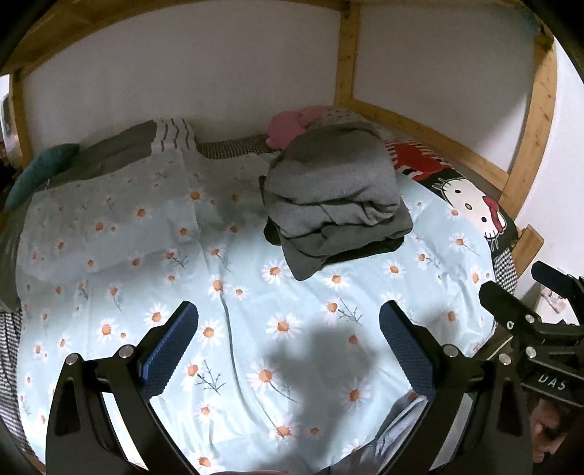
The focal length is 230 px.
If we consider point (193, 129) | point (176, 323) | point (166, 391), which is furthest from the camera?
point (193, 129)

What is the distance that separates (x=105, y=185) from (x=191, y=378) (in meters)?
0.665

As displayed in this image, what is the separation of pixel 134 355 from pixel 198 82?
1.211 m

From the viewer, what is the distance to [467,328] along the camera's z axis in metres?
0.376

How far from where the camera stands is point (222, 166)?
2.606ft

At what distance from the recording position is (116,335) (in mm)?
330

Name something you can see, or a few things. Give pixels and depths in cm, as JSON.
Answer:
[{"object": "cat-print pillow", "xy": [471, 207], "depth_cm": 48.1}]

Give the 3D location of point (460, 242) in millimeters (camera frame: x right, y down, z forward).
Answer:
(436, -1, 447)

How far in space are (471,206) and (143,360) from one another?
28.81 inches

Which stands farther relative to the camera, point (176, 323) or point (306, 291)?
point (306, 291)

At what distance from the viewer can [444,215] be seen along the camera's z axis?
50.8 centimetres

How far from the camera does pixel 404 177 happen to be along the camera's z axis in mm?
634

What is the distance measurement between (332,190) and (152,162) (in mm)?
639

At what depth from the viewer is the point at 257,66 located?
89.3 centimetres

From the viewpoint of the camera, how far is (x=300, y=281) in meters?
0.459

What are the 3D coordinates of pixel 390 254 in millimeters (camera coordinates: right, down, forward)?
(251, 28, 516)

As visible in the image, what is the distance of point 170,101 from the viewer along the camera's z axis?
842 millimetres

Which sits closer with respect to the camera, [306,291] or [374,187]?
[374,187]
